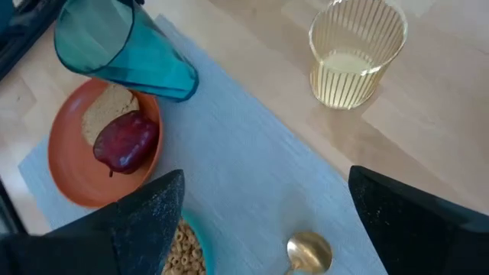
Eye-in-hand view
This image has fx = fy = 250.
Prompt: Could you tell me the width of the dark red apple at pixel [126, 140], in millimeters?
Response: 76

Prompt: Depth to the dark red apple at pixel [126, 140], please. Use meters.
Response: 0.303

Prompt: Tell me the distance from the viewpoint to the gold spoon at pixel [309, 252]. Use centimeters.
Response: 26.4

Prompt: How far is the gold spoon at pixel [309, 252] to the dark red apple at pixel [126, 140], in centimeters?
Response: 24.9

